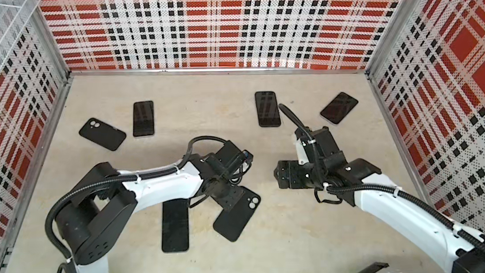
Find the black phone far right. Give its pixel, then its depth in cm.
(343, 104), 116.0 cm
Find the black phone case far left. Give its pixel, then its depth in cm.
(97, 130), 106.7 cm
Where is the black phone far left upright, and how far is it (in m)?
(144, 122), 1.078 m
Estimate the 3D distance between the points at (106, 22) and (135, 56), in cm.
18.0
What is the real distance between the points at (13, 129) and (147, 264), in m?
0.553
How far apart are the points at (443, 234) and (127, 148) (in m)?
0.825
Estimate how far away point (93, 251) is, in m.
0.467
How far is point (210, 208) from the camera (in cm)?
90.3
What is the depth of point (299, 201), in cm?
91.1
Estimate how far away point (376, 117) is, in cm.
109.5
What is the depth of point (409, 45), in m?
1.059
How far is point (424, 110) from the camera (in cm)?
98.5
